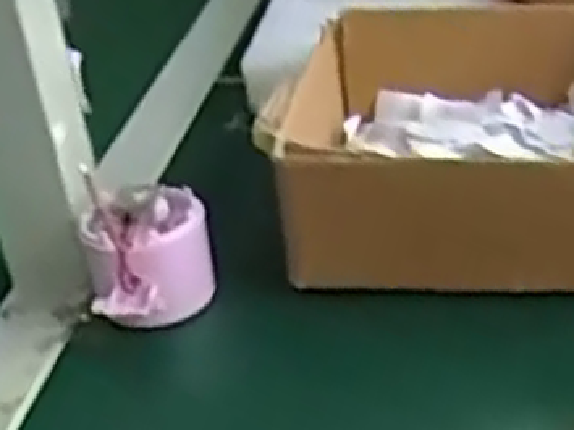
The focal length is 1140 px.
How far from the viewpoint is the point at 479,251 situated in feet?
1.73

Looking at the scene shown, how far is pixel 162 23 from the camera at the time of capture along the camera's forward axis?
54.59 inches

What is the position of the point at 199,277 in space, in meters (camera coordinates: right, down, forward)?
(-0.039, 0.029, 0.543)

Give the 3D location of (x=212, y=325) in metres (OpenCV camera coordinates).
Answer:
(-0.034, 0.053, 0.551)

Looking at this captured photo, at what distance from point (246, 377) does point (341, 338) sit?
1.92 inches

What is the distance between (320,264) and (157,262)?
2.94 inches

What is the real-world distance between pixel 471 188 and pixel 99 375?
194 millimetres

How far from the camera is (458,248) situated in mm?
526

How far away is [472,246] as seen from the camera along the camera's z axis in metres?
0.52

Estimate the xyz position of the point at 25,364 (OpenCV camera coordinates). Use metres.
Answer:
(-0.115, 0.068, 0.532)

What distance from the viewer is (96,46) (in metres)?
1.38

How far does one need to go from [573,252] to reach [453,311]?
0.07 m

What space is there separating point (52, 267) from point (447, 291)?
0.19 metres

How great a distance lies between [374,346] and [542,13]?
245 mm

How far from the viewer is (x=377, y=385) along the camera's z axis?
21.51 inches

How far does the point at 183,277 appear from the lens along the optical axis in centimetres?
54.0

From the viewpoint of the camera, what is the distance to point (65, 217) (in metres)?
0.56

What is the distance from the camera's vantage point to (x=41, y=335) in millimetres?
548
